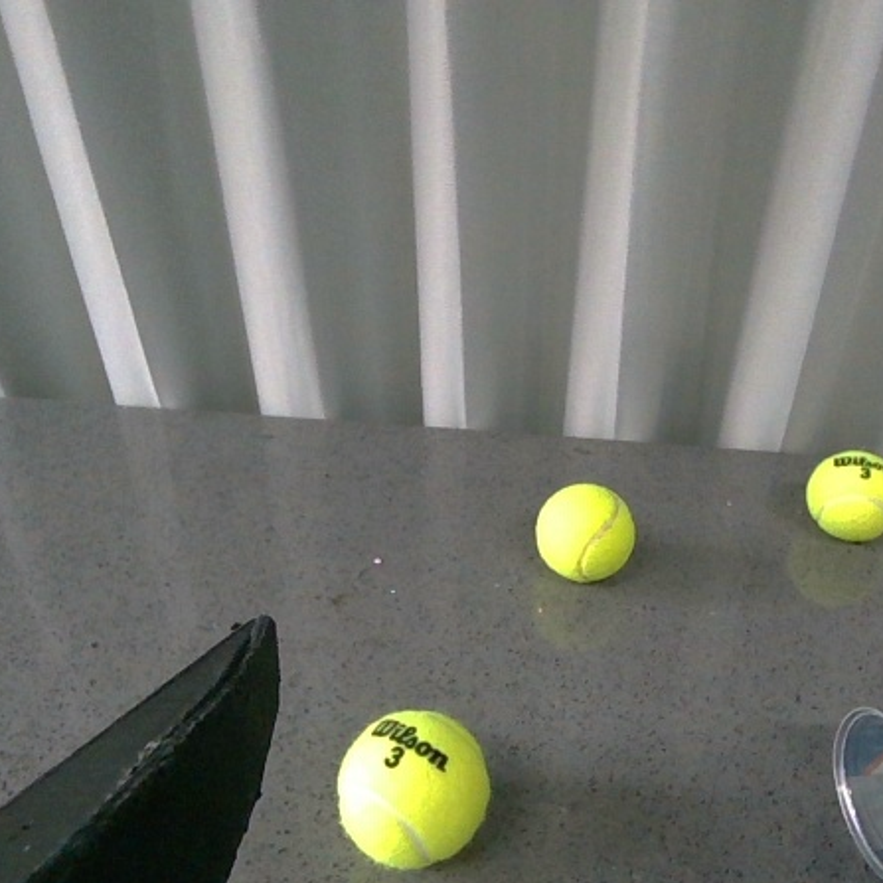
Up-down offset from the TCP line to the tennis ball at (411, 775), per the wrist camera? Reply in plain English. Approximately 8.0 inches down.
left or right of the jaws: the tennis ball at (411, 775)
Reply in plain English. Left, as far as I can tell.
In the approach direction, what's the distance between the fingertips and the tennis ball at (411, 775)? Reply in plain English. Approx. 5.9 inches.
